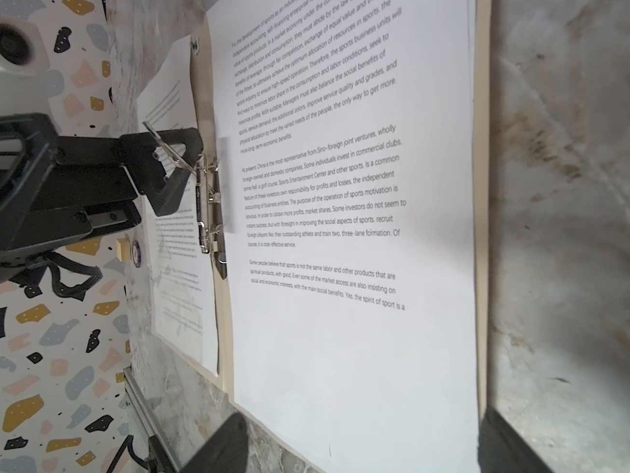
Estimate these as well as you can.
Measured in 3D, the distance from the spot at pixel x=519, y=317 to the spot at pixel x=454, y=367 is 35 mm.
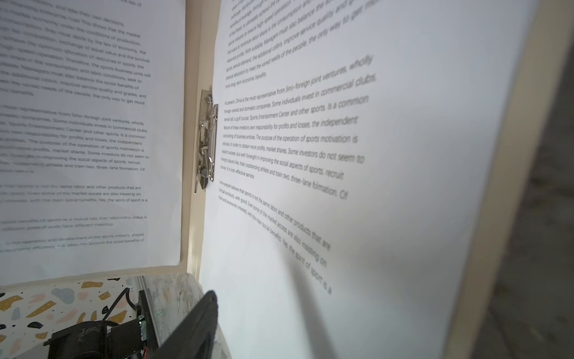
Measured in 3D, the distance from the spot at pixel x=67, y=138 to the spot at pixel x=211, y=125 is 125 mm.
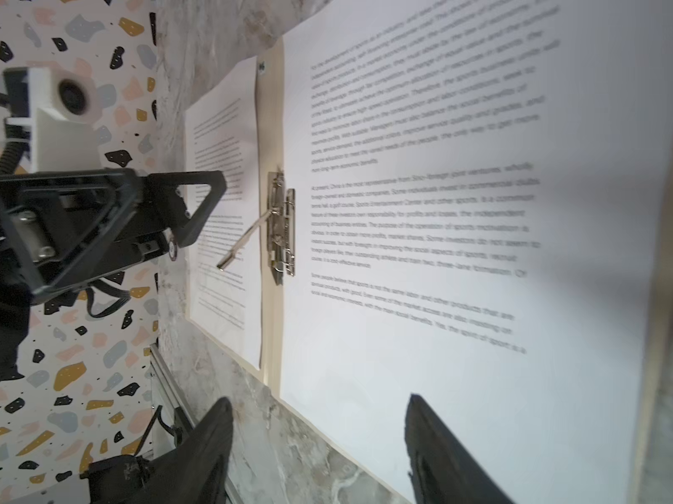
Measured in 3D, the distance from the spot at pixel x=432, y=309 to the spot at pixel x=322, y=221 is 100 mm.
